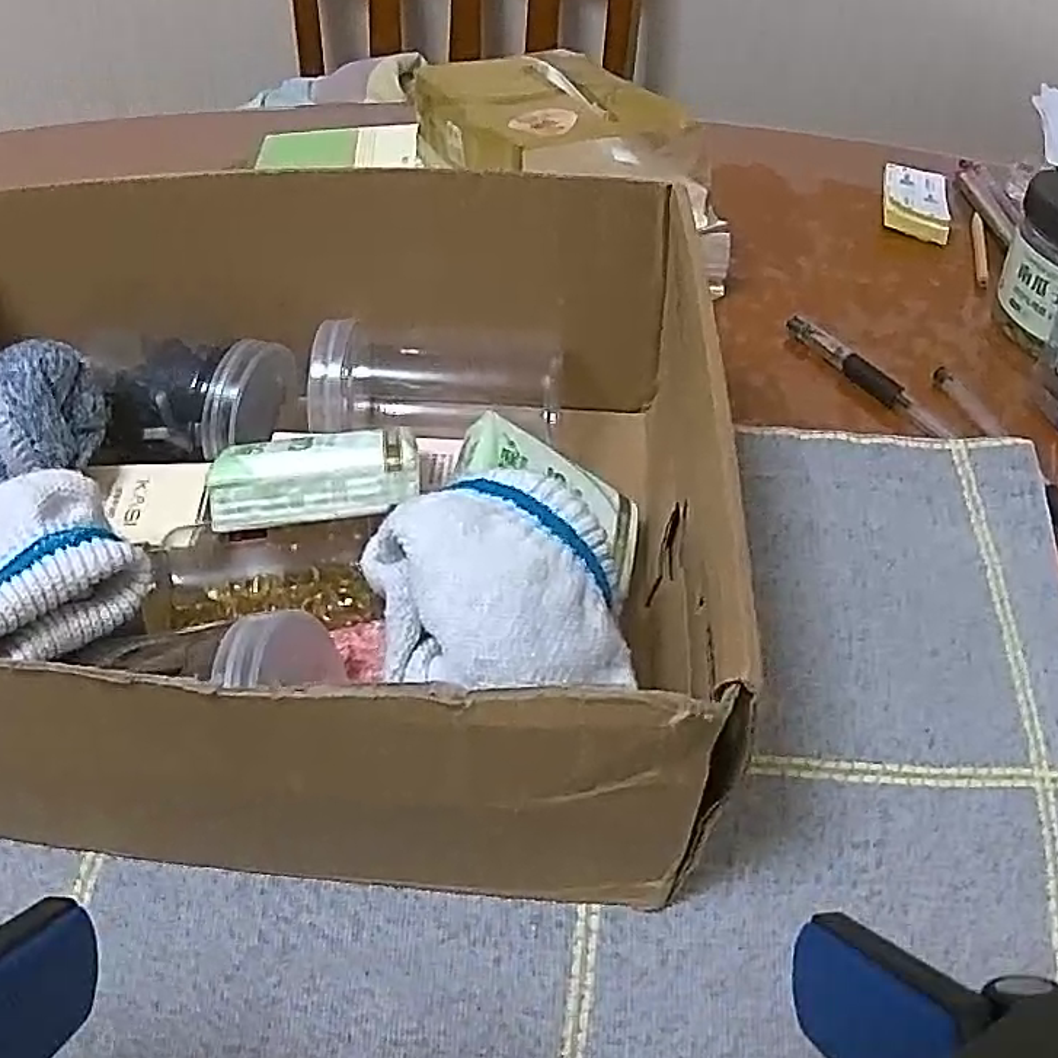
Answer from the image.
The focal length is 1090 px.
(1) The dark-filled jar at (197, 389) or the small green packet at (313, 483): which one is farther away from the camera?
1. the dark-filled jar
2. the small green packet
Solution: 1
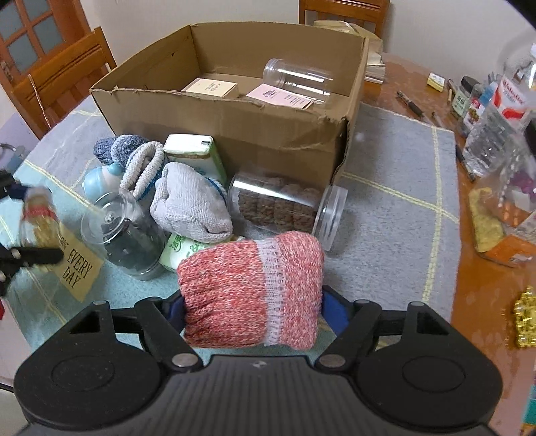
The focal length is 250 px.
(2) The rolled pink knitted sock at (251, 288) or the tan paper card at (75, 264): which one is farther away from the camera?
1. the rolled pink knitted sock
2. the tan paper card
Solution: 2
